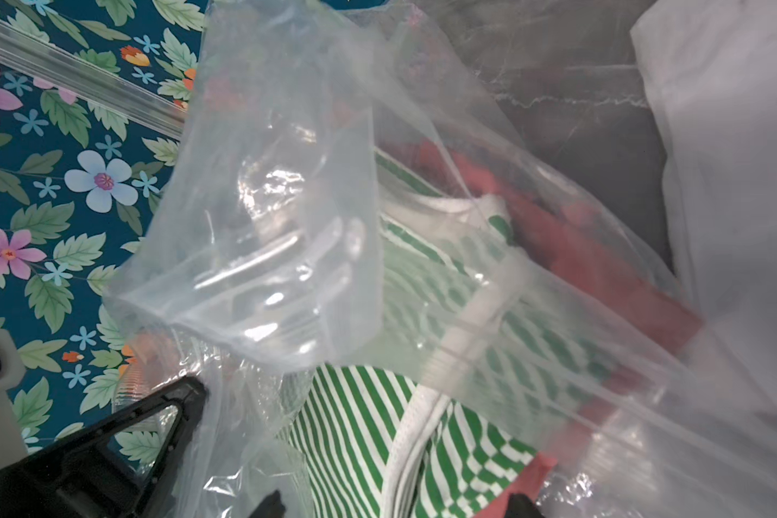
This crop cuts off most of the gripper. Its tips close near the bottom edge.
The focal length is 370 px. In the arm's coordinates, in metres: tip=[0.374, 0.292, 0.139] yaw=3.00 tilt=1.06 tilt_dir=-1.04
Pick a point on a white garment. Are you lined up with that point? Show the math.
White garment: at (764, 67)
Where the gripper would land if it went straight down: (572, 479)
Gap right in the image ≈ 0.094 m
Gap up in the image ≈ 0.137 m
Image right, in the arm's axes = (cos(yaw), sin(yaw)) = (cos(3.00), sin(3.00)) = (-0.990, 0.141)
Image up, in the arm's axes = (-sin(yaw), cos(yaw)) = (-0.141, -0.990)
Move = gap right · image right + gap up · image up = 0.094 · (-0.990, 0.141) + 0.137 · (-0.141, -0.990) = (-0.112, -0.122) m
Goal = tip + move = (0.374, 0.292) + (-0.112, -0.122) = (0.262, 0.170) m
Length of the move = √((-0.112)² + (-0.122)²) = 0.166 m
Lined up (within 0.02 m)? 0.166 ≥ 0.02, so no
